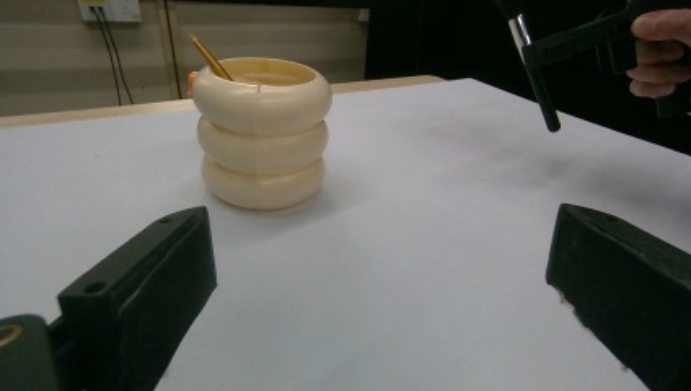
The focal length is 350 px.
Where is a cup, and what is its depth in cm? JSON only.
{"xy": [263, 131], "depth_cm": 24.0}
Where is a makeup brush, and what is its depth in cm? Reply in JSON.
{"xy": [219, 70], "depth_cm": 25.5}
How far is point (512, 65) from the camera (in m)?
1.165
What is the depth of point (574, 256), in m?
0.076
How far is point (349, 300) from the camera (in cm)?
21.8
